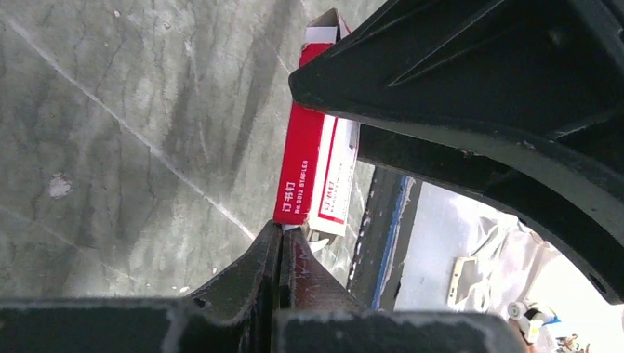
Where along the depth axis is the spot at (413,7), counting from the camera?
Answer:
Approx. 12.4 cm.
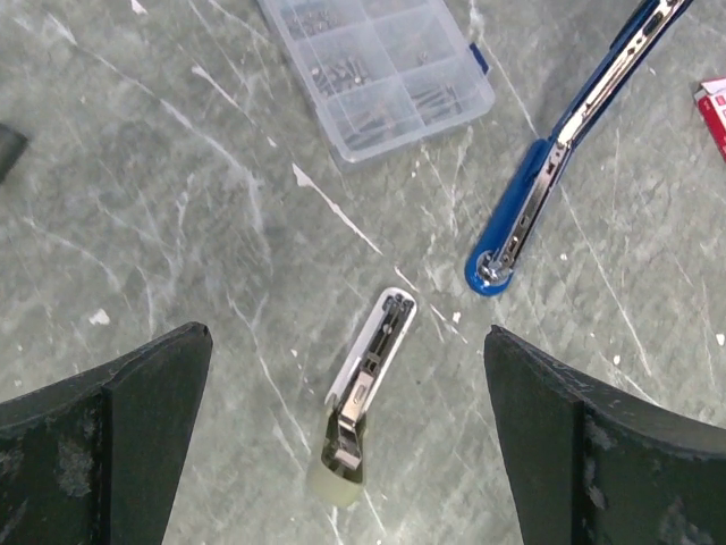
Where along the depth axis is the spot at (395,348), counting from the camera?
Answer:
Approx. 35.9 cm.
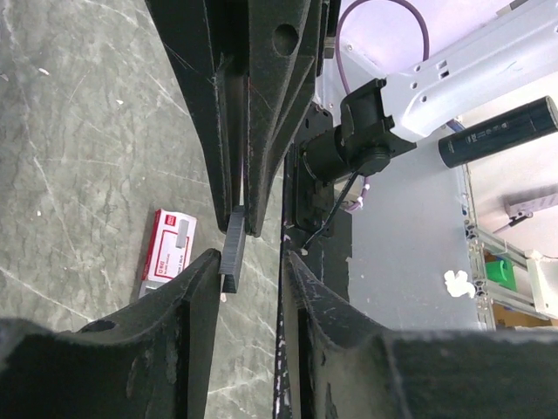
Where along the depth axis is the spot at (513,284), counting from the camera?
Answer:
Approx. 89.5 cm.
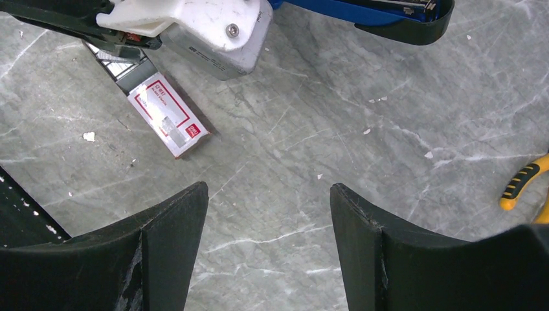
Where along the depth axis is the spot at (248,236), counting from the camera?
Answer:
Approx. 27.6 cm.
